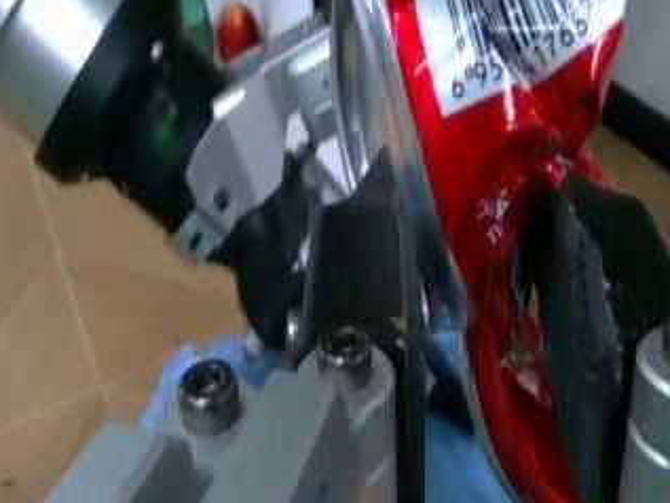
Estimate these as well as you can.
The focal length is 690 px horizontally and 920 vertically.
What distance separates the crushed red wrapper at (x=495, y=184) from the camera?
Roughly 12.3 cm.

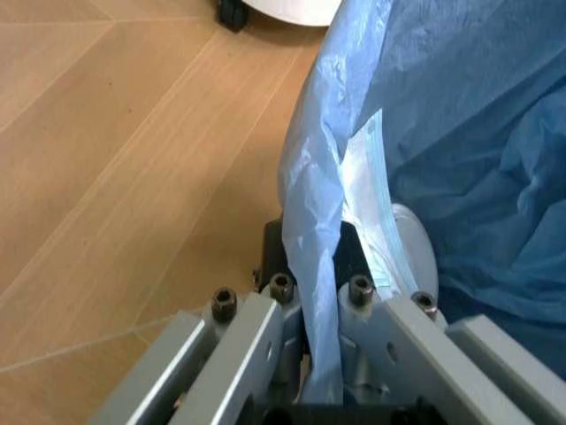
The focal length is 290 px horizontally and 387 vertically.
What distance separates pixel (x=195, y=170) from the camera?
Roughly 45.1 cm.

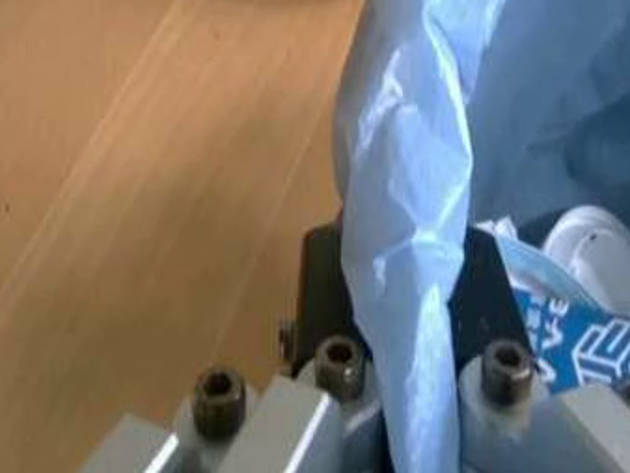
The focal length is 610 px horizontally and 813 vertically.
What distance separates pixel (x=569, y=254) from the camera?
Roughly 24.7 cm.

